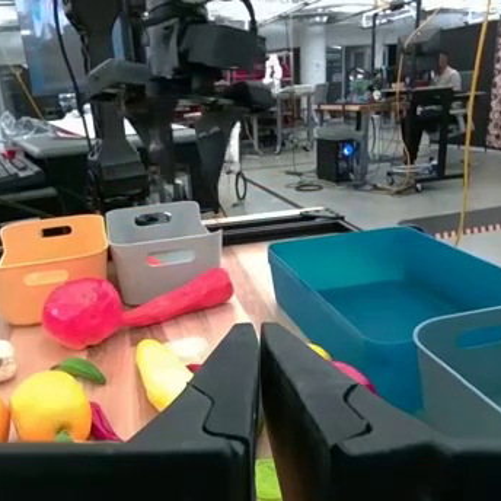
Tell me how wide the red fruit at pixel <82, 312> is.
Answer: It measures about 7.9 centimetres.
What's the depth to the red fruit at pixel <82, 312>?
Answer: Looks like 46.9 centimetres.
